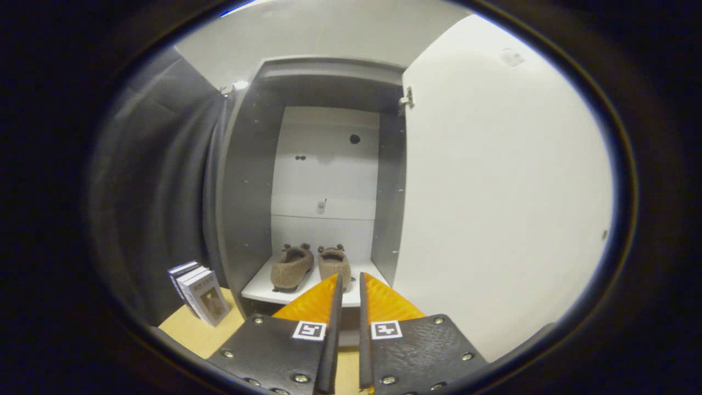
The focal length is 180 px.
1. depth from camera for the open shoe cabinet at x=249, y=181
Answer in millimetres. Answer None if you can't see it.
366
